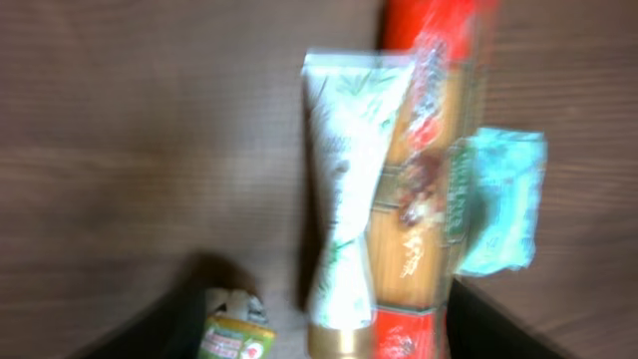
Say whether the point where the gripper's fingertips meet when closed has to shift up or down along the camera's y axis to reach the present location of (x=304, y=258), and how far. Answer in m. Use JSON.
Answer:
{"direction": "down", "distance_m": 0.027}

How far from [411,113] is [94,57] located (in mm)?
207

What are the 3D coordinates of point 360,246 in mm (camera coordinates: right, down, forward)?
(26, 43, 210)

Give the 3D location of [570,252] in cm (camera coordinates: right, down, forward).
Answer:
(25.9, 7.5, 33.1)

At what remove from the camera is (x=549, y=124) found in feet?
1.008

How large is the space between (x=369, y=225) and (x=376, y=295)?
5.5cm

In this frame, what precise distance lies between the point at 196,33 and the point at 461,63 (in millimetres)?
184

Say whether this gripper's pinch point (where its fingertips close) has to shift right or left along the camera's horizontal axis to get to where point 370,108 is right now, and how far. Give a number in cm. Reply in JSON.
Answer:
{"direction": "right", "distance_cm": 3.4}

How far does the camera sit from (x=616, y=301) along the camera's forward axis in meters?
0.357

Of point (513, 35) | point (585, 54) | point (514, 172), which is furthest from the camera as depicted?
point (585, 54)

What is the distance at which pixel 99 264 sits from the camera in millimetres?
211

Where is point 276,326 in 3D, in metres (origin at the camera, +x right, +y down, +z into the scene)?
(-0.034, 0.113, 0.249)

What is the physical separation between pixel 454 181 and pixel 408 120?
6.0cm

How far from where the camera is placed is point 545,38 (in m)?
0.297

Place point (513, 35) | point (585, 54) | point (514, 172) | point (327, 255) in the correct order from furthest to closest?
point (585, 54), point (513, 35), point (514, 172), point (327, 255)

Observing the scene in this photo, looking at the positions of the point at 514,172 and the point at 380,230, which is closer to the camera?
the point at 380,230

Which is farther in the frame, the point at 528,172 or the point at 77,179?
the point at 528,172

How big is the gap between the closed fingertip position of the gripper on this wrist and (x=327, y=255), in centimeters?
10.7

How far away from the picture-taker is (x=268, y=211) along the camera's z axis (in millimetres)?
239

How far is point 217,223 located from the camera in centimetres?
23.0

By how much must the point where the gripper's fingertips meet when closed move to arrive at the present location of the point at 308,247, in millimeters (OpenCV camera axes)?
(-8, 18, 155)

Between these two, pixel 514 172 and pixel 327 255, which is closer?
pixel 327 255

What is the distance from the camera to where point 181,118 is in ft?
0.712

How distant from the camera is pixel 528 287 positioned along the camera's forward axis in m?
0.319

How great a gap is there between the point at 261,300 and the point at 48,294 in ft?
0.448

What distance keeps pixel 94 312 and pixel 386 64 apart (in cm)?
25.6

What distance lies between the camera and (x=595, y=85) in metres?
0.319
